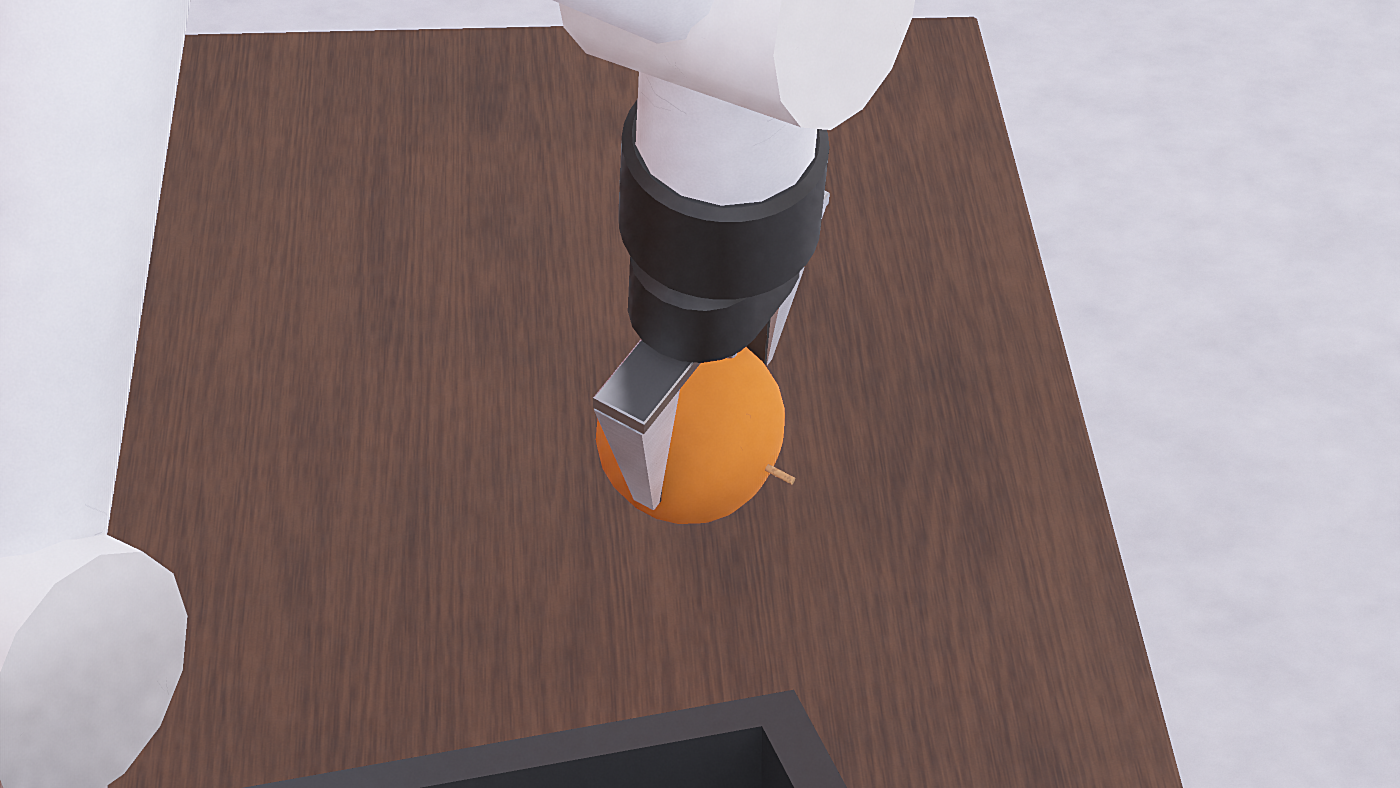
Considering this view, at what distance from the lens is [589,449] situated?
1.400 metres

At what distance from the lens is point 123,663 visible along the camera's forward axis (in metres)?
0.954

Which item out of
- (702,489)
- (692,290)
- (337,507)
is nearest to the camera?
(692,290)

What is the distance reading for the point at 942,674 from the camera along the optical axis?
1.277 m

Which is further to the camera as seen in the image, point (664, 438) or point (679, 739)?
point (664, 438)

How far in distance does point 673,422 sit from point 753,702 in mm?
283

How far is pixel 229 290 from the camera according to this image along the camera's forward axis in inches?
59.13

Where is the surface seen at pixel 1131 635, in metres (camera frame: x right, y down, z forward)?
(0.151, 0.085, 1.297)

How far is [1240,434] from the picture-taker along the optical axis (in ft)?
9.203

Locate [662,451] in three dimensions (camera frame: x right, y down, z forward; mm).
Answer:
(-12, 18, 1175)

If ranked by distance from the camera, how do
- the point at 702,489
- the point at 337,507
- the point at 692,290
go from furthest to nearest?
the point at 337,507 → the point at 702,489 → the point at 692,290

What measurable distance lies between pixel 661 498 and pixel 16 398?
0.330m

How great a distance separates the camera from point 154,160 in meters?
0.920

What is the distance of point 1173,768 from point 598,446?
0.219 metres

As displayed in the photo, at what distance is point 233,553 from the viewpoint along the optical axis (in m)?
1.340

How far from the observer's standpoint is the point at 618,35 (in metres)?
1.046

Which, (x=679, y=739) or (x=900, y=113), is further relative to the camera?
(x=900, y=113)

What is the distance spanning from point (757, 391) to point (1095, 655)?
16.9 cm

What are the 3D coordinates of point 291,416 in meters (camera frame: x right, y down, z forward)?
(-0.156, 0.009, 1.420)

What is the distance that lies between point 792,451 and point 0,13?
0.555m

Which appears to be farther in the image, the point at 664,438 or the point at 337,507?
the point at 337,507

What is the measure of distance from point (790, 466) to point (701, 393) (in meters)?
0.195

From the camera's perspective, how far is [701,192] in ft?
3.576
